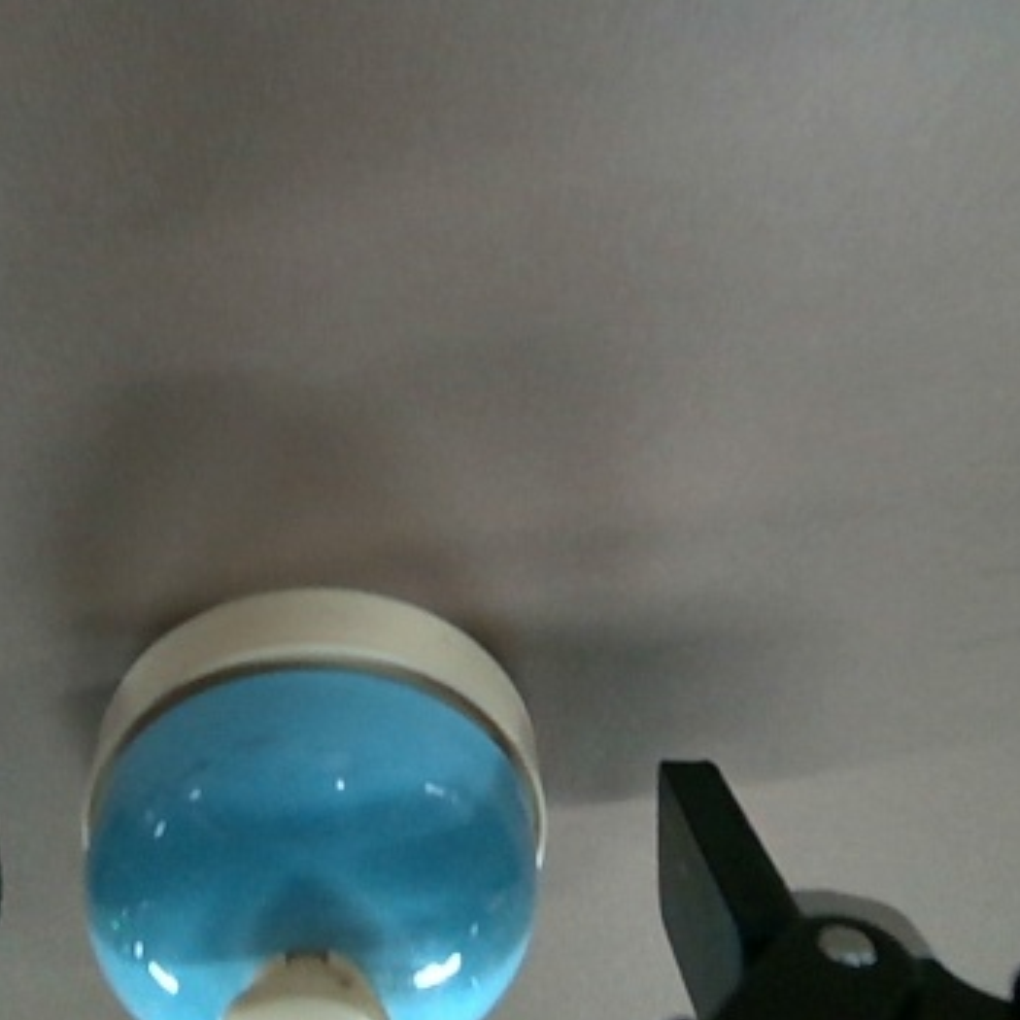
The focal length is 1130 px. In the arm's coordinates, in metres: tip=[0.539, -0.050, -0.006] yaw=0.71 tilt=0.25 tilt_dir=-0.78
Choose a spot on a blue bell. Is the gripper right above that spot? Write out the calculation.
Blue bell: at (313, 823)
Where the gripper would land: (325, 785)
Error right in the image ≈ 0.001 m
Error up in the image ≈ 0.021 m (measured parallel to the ground, though from here the point appears below the landing spot)
Image right, in the arm's axes = (cos(yaw), sin(yaw)) = (cos(0.71), sin(0.71)) = (0.758, 0.652)
Image up, in the arm's axes = (-sin(yaw), cos(yaw)) = (-0.652, 0.758)
Move = error right · image right + error up · image up = 0.001 · (0.758, 0.652) + 0.021 · (-0.652, 0.758) = (-0.013, 0.017) m
Target = tip + move = (0.539, -0.050) + (-0.013, 0.017) = (0.526, -0.033) m
Distance to move = √((-0.013)² + 0.017²) = 0.021 m
Lined up (within 0.02 m)? 0.021 ≥ 0.02, so no
